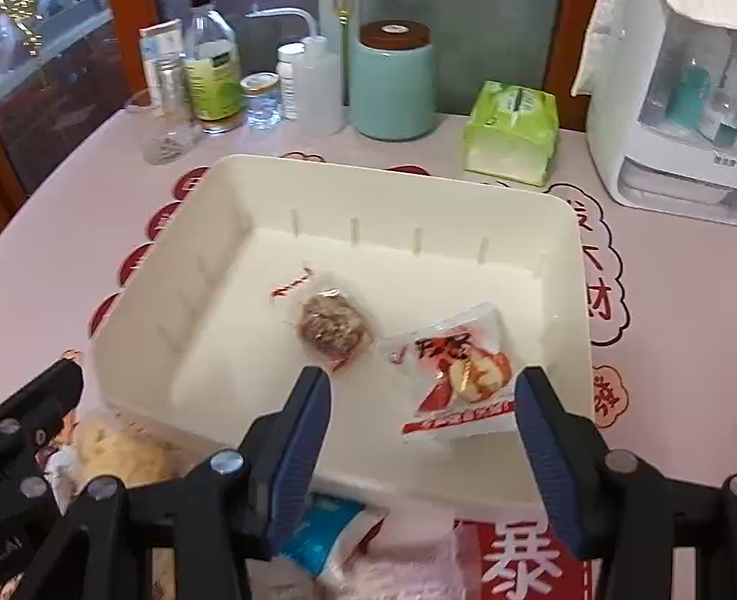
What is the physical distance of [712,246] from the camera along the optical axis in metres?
0.40

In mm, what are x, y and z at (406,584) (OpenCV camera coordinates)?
(16, 158, 206)

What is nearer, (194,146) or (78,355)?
(78,355)

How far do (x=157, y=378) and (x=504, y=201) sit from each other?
12.40 inches

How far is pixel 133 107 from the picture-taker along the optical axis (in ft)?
1.61

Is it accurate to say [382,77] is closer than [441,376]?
No

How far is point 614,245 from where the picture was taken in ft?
1.34

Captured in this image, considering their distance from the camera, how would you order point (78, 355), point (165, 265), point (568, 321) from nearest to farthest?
1. point (568, 321)
2. point (165, 265)
3. point (78, 355)

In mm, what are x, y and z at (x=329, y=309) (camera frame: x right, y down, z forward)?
(-30, 7, 342)

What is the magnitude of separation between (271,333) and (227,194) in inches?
5.43

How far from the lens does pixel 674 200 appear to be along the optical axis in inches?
16.62

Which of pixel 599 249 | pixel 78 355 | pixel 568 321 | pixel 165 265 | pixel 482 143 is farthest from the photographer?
pixel 482 143

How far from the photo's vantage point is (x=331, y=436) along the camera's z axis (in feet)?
1.01

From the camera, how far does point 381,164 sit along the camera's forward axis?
0.50 m

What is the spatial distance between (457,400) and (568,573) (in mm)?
147

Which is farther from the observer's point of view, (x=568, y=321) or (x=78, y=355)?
(x=78, y=355)

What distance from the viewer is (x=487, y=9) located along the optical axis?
47.9 cm

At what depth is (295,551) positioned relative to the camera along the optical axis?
0.22 m

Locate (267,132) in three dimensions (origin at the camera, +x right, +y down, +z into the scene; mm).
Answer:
(-142, -225, 560)

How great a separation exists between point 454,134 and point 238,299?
0.35m

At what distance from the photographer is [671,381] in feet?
1.01

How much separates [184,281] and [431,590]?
0.29 m

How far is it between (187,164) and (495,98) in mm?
399
